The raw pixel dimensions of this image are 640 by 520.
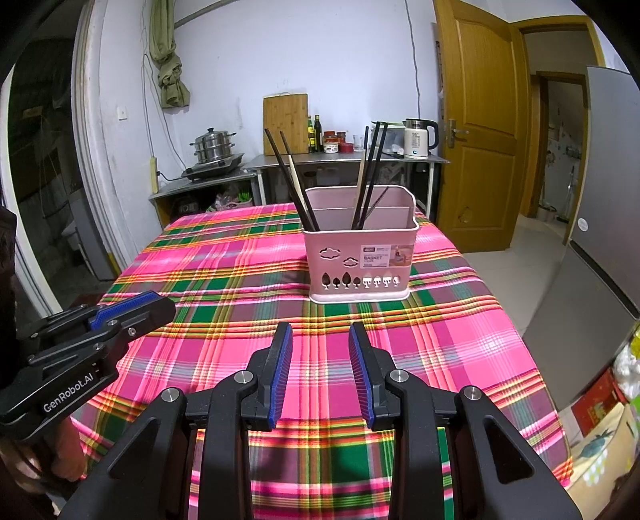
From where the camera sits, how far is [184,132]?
1.480 meters

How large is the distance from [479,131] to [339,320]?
5.426 feet

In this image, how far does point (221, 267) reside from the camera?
45.0cm

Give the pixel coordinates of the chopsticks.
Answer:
(373, 173)

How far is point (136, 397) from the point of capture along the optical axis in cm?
21.8

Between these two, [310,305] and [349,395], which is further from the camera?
[310,305]

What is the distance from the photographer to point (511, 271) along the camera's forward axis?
1.471 metres

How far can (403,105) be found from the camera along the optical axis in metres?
1.421

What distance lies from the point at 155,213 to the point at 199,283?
1.313 metres

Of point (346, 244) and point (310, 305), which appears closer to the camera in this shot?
point (346, 244)

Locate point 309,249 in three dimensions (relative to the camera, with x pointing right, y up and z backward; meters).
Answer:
(-0.012, 0.025, -0.312)

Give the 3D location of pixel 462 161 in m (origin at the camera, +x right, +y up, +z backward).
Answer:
(0.939, 0.702, -1.297)

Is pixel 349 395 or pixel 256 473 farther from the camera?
pixel 349 395

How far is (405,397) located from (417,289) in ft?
1.023

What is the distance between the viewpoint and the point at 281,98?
1.384 meters

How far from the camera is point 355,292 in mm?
344

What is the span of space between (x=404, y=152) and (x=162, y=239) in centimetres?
133.7

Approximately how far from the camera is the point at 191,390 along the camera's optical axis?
0.777ft
